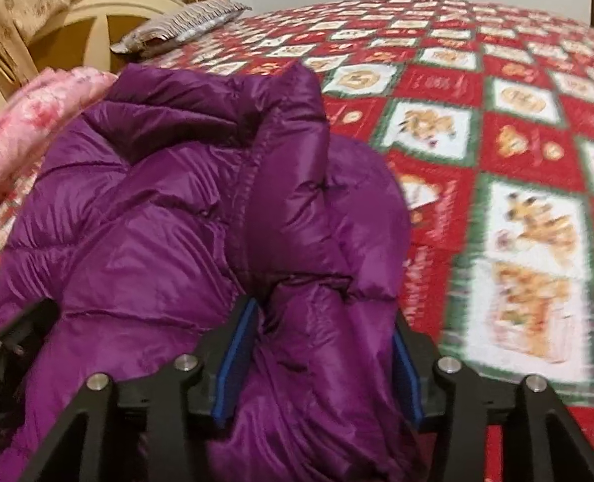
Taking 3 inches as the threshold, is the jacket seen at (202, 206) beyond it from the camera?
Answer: Yes.
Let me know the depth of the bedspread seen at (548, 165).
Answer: In this image, the depth of the bedspread seen at (548, 165) is roughly 6.7 inches.
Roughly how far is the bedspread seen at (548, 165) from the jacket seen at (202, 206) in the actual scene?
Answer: Between the bedspread seen at (548, 165) and the jacket seen at (202, 206), the distance is 9.4 inches.
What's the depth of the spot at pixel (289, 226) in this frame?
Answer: From the viewpoint of this photo, the spot at pixel (289, 226) is 4.3 inches away.
